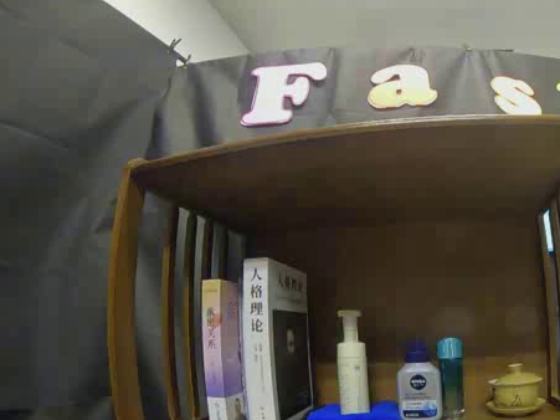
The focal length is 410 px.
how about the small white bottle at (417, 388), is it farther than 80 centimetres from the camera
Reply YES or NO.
NO
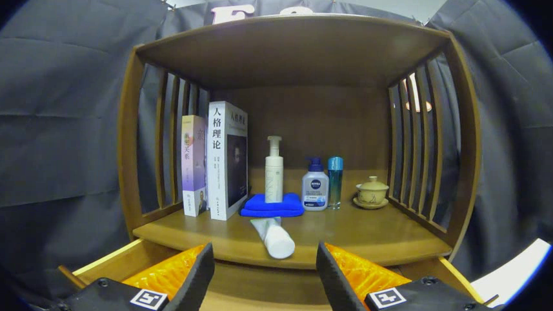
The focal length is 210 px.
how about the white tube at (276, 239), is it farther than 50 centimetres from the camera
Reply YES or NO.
NO
